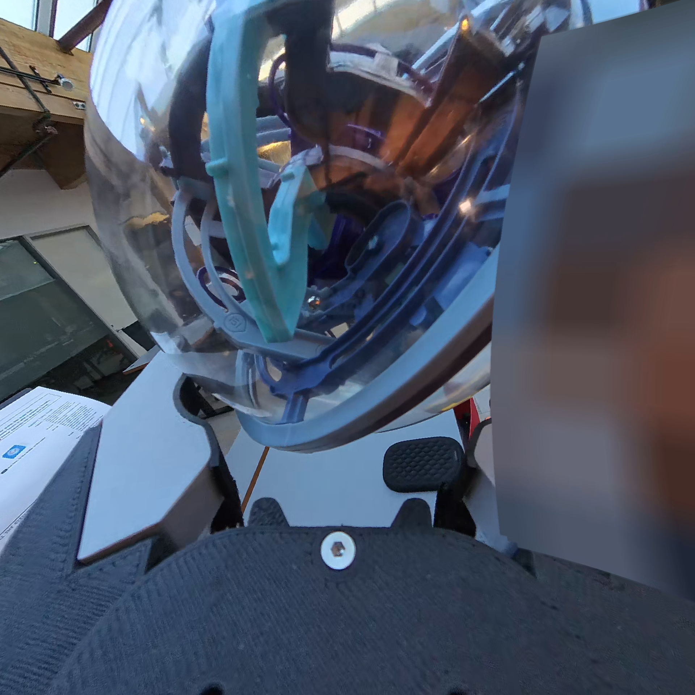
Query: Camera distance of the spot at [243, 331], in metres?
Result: 0.078
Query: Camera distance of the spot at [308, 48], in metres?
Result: 0.064
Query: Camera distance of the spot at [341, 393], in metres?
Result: 0.073
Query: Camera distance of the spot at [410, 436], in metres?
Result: 0.755
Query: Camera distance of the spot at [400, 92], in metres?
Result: 0.067
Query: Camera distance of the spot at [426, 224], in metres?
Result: 0.075
